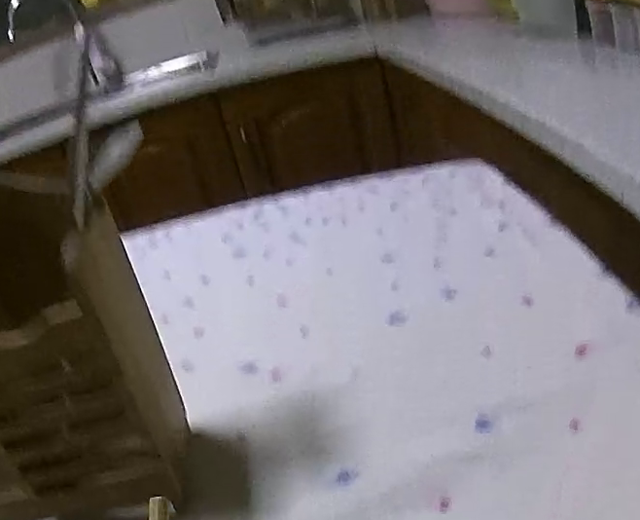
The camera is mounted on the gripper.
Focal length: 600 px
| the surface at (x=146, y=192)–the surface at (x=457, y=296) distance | 1042 millimetres. |
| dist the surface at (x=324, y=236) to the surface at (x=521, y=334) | 207 millimetres. |
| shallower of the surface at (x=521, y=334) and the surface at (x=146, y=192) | The surface at (x=521, y=334). |
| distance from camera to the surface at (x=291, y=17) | 1526 millimetres. |
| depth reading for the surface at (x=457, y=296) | 383 millimetres. |
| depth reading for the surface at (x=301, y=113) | 1269 millimetres. |
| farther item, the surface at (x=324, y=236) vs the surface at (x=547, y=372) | The surface at (x=324, y=236). |
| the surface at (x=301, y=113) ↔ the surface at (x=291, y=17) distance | 427 millimetres. |
